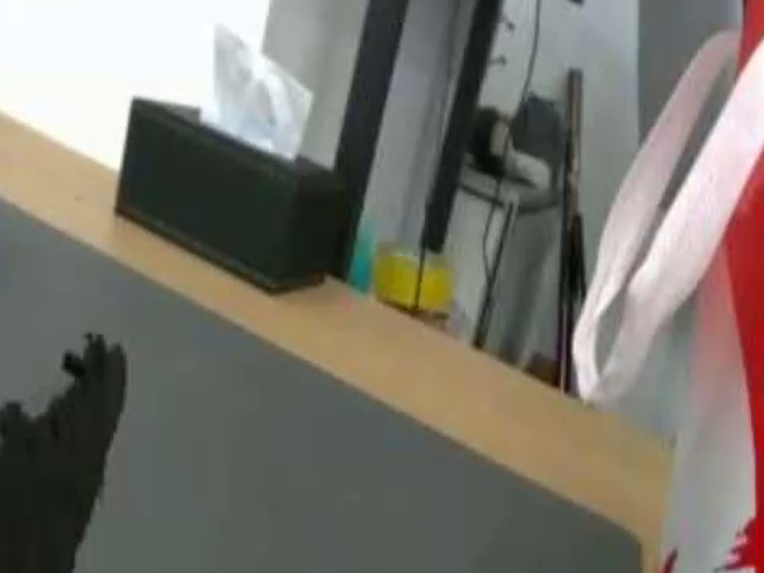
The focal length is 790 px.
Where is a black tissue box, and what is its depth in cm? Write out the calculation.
Location: (253, 213)
Edge pixels: (125, 152), (338, 247)
Size in the image = sqrt((338 - 125)**2 + (247 - 152)**2) = 233 px
Real size ~ 25.4 cm
Distance = focal length * real size / size in the image = 790 * 25.4 / 233 = 86.1 cm
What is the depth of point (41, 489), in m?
0.10
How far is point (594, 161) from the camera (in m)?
2.84
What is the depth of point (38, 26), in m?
1.04
